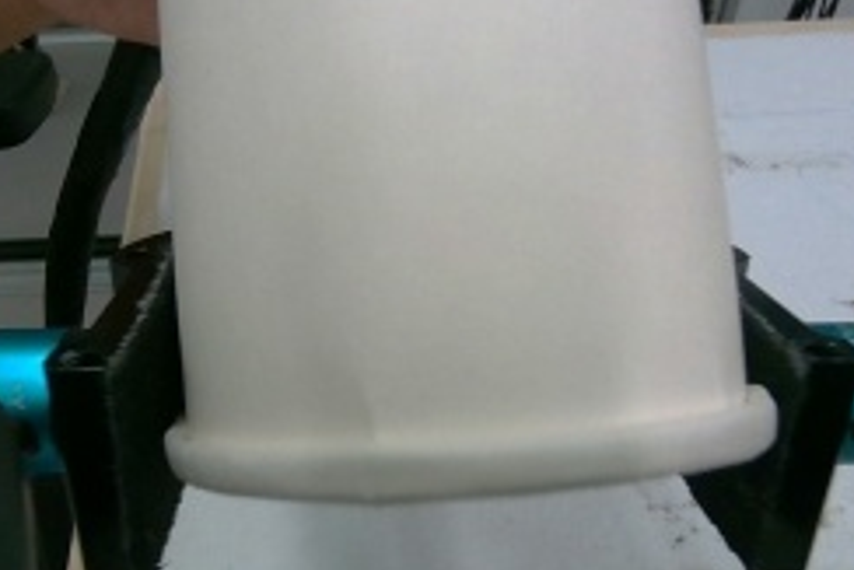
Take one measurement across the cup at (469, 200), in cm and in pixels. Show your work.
Actual size ≈ 5.9 cm
Endpoints: (175, 206), (721, 195)
Apparent size = √((721 − 175)² + (206 − 195)²) = 546 px
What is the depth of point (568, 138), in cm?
7.4
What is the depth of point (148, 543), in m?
0.09
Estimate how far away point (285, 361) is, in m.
0.08
